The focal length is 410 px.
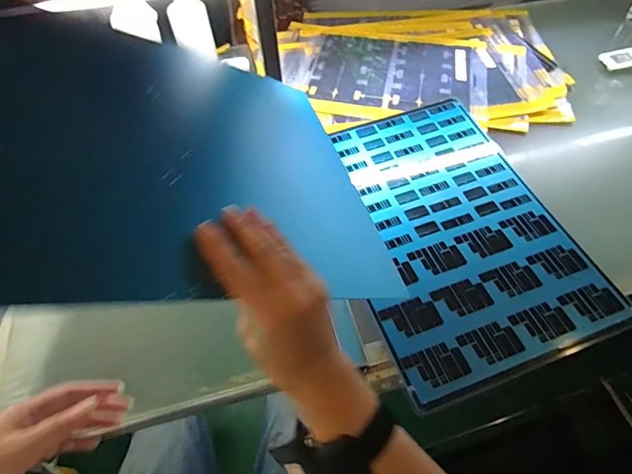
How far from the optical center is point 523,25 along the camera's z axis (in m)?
0.970

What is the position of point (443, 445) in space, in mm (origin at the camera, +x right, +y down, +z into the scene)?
(313, 511, 1010)

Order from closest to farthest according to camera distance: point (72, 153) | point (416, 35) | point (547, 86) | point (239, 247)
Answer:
point (239, 247), point (72, 153), point (547, 86), point (416, 35)

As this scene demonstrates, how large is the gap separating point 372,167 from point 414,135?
0.111m

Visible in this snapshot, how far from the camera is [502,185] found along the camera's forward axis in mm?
706

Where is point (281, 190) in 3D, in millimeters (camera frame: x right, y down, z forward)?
(-57, -77, 689)

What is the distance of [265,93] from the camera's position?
2.149 feet

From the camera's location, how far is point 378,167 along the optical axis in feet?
2.436

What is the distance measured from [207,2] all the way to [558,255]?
0.776m

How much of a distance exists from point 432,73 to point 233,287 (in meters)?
0.760

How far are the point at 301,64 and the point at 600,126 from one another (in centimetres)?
82.0

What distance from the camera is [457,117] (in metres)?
0.794

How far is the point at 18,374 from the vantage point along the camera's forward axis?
553mm

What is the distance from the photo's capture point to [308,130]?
666mm

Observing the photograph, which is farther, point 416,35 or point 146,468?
point 416,35

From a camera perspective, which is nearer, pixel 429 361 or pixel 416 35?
pixel 429 361

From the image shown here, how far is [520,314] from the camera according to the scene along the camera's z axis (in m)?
0.580

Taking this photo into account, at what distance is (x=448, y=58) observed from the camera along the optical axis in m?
0.904

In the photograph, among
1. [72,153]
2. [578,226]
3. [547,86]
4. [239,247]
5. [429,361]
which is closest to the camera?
[239,247]

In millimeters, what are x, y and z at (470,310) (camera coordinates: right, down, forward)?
(219, 104, 582)

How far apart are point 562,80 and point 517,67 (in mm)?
94

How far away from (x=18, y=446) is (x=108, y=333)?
234mm

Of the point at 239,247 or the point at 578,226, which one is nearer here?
the point at 239,247
